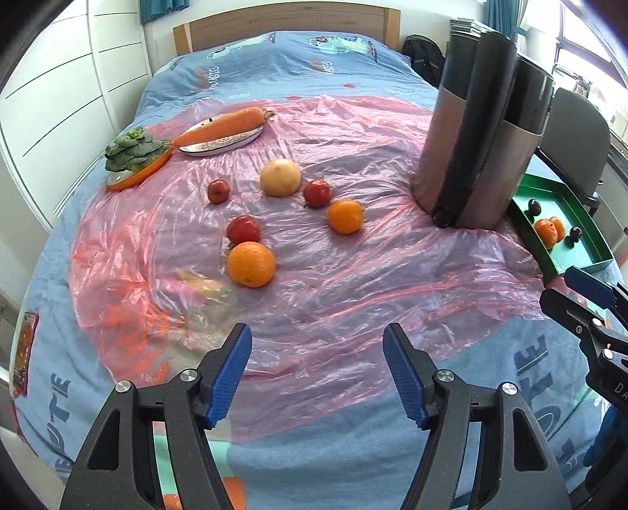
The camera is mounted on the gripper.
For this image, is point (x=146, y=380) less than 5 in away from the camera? No
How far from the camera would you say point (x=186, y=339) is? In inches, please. 7.5 in
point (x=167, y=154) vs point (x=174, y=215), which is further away Point (x=167, y=154)
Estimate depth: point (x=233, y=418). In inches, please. 6.1 in
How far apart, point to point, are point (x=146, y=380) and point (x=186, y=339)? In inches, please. 2.4 in
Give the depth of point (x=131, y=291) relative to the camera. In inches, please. 8.3 in
